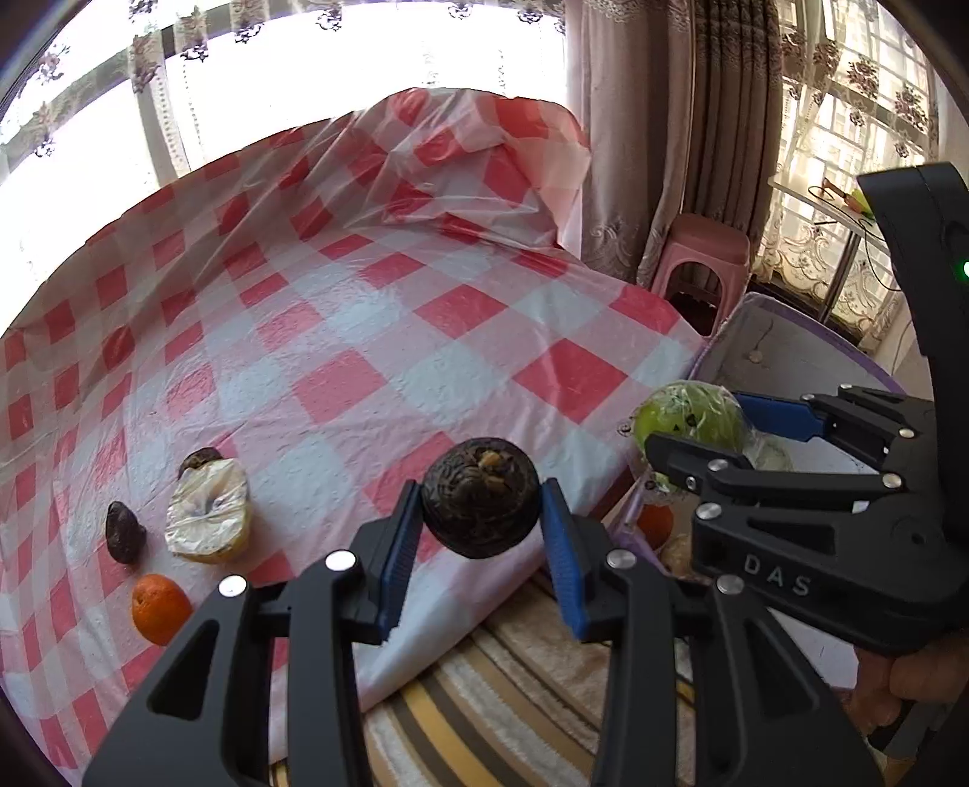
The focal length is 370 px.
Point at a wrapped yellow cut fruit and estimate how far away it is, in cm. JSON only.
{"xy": [209, 514], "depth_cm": 14.7}
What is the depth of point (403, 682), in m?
0.124
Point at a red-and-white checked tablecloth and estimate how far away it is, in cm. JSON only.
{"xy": [376, 339], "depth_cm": 27.0}
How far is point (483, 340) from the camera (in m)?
0.261
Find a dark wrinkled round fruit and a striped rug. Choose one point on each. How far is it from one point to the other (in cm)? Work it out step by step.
Dark wrinkled round fruit: at (481, 506), depth ~ 10.5 cm
Striped rug: at (484, 714), depth ~ 11.0 cm
Gap across the image ~ 9.6 cm
Depth gap = 11.0 - 10.5 = 0.5 cm
Total distance = sqrt(gap across the image**2 + depth gap**2) = sqrt(9.6**2 + 0.5**2) = 9.6 cm
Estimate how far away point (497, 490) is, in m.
0.108
